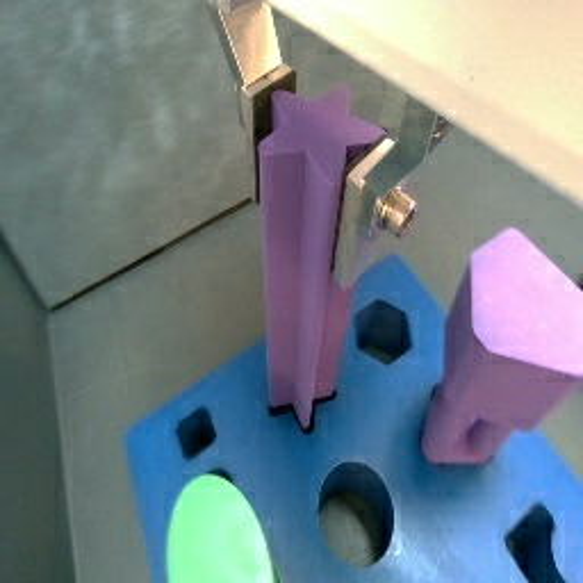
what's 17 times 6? 102
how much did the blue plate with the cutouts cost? can't tell from the photo
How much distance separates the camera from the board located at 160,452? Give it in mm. 226 millimetres.
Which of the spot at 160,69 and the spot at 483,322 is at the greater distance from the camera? The spot at 160,69.
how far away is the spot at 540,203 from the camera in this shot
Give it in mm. 382 millimetres.
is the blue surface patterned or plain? plain, with cutout holes
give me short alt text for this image Gripper holding a purple star-shaped peg at a blue shape-sorting board
